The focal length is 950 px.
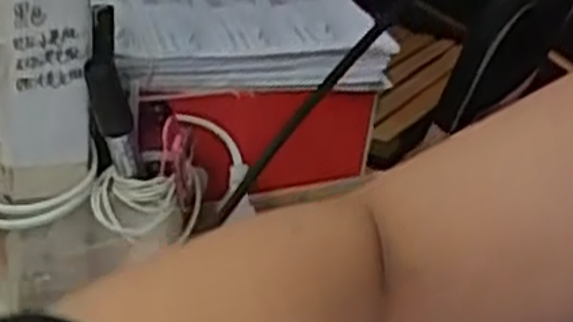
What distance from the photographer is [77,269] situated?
47.7 cm

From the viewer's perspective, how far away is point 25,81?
1.379ft

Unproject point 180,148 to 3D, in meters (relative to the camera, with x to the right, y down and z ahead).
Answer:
(-0.050, -0.006, 0.450)

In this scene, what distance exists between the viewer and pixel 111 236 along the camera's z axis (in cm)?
47.1

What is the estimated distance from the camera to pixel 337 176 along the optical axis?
0.59 meters

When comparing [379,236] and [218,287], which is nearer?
[218,287]

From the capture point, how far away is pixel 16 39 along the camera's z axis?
1.336 feet

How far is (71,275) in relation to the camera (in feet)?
1.57

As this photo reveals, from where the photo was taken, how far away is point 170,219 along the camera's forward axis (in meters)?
0.47

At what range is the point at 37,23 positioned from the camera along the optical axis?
40.8 cm

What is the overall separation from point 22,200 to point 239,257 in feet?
0.64

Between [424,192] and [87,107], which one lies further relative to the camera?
[87,107]

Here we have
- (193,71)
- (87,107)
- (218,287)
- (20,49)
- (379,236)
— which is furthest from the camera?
(193,71)

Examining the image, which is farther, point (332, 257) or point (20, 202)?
point (20, 202)

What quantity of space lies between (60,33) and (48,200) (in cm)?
8.5

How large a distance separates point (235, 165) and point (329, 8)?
0.14 metres

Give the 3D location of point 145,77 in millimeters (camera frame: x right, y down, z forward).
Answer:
(-75, -45, 506)

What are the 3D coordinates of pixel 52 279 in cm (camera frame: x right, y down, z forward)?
(-11.8, 6.0, 47.3)

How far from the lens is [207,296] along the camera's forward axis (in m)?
0.27

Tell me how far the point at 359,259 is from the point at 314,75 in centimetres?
24.0

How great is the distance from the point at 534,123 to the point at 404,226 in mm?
54

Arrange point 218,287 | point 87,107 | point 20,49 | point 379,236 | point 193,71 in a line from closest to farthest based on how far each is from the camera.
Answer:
point 218,287, point 379,236, point 20,49, point 87,107, point 193,71
